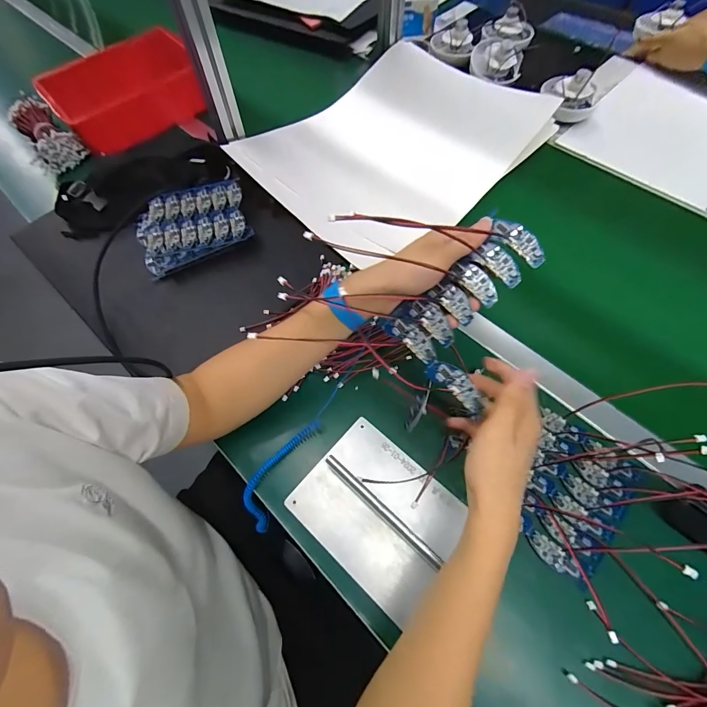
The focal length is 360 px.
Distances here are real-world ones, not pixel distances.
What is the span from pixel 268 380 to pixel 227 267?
0.259 metres

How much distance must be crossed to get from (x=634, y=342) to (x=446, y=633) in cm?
43.6

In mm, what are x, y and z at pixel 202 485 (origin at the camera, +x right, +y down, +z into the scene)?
(-286, 248, 653)

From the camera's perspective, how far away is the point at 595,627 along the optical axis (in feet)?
1.184

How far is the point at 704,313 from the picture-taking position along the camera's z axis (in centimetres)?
50.6

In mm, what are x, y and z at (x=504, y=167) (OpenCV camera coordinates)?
(272, -338, 670)

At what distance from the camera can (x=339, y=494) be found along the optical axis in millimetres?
417

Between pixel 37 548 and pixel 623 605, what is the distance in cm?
51.0

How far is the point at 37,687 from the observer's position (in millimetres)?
160

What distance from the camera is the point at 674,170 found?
2.287 ft

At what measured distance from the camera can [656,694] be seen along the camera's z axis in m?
0.335

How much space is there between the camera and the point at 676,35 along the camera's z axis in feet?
2.363

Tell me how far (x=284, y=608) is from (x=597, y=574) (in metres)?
0.469

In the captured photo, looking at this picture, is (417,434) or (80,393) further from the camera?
(417,434)

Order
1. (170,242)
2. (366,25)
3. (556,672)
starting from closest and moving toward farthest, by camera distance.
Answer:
1. (556,672)
2. (170,242)
3. (366,25)

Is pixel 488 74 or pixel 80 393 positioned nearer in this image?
pixel 80 393

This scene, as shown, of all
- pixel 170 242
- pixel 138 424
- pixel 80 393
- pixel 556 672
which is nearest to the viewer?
pixel 80 393

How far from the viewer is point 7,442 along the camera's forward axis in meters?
0.222

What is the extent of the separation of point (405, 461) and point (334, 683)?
1.234ft

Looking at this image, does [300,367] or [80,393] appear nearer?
[80,393]

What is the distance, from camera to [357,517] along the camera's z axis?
0.405 metres

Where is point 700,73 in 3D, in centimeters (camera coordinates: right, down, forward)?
(67.5, -54.6, 73.4)

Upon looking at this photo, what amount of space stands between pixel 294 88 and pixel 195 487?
999 millimetres
